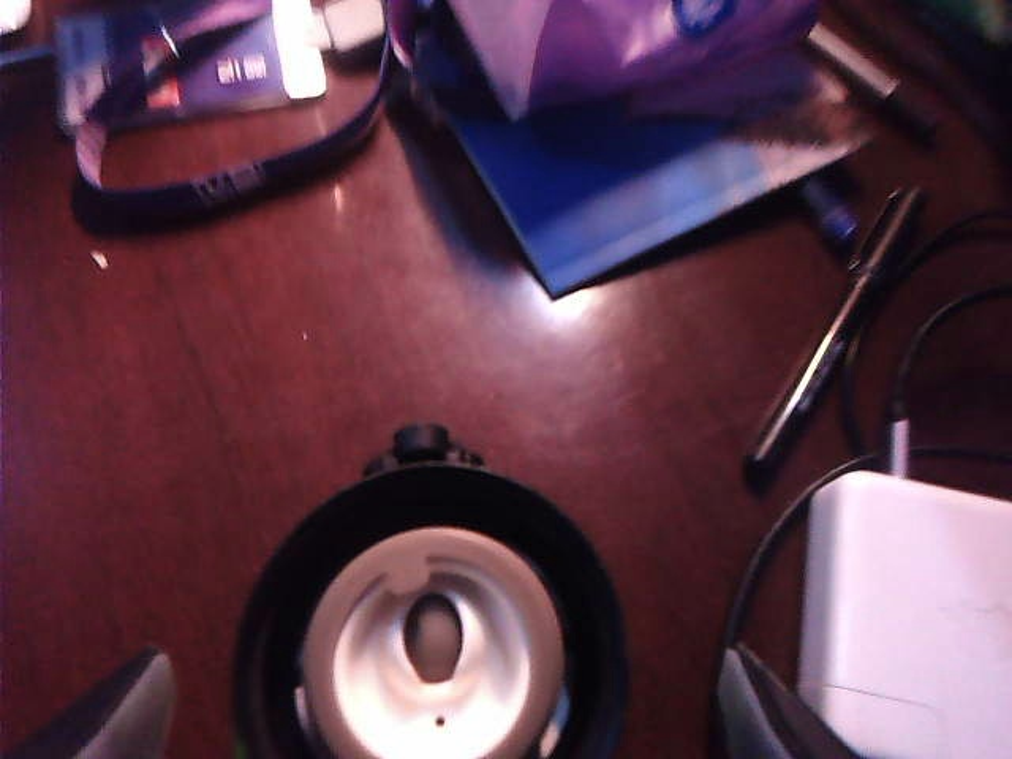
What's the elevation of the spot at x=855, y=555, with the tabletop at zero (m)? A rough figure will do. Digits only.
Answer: 0.03
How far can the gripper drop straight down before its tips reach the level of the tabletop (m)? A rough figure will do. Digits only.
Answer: 0.13
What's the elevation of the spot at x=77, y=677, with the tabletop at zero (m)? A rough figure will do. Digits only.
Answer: 0.00
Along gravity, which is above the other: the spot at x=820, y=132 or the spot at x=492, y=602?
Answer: spot at x=492, y=602
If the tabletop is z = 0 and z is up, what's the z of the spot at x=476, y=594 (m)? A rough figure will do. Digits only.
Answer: 0.11
